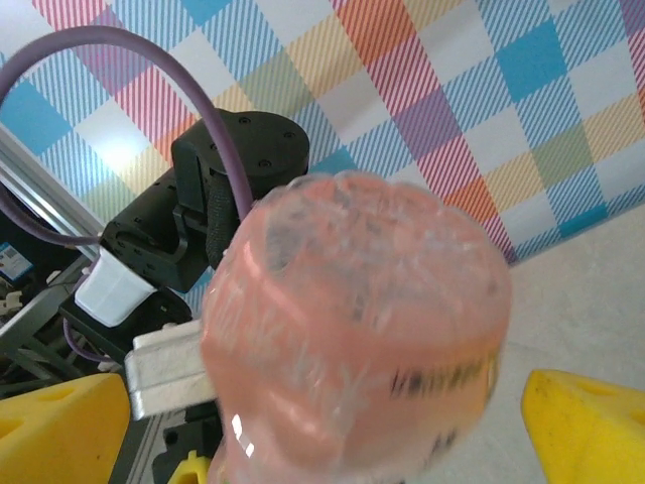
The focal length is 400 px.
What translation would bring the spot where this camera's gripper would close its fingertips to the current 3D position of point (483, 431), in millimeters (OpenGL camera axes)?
(220, -216, -433)

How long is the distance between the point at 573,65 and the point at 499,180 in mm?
201

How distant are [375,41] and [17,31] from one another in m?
0.51

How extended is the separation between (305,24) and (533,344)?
568 millimetres

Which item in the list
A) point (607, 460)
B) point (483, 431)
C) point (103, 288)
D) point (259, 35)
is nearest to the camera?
point (607, 460)

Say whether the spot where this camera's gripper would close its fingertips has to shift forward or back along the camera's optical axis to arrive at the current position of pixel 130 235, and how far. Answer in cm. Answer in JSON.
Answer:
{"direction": "forward", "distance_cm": 16.8}

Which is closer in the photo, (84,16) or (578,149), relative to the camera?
(84,16)

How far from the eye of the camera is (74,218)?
0.70m

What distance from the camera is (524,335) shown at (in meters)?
0.60

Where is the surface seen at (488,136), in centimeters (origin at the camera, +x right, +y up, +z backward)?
(28.1, 17.6, -64.8)

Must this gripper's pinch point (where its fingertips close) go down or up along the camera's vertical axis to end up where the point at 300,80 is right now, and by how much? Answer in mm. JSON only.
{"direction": "up", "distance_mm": 282}

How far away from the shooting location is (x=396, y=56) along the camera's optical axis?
582 mm

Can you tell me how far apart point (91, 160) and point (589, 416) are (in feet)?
2.43

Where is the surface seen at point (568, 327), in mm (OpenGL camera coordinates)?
(363, -121, -567)

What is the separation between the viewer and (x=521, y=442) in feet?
1.61

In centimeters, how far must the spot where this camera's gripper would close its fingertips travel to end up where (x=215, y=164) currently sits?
14.1

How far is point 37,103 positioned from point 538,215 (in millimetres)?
864

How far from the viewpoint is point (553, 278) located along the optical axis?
642 mm

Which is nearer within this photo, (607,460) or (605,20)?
(607,460)

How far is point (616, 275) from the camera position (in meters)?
0.58

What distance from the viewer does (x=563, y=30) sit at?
57.2 centimetres

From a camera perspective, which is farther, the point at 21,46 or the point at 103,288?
the point at 21,46

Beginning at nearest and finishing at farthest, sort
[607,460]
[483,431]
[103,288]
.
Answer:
[607,460]
[103,288]
[483,431]

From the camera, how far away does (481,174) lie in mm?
683

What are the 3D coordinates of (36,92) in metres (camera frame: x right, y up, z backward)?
(-0.426, 0.229, -0.595)

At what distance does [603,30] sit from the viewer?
0.57m

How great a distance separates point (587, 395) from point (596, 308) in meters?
0.61
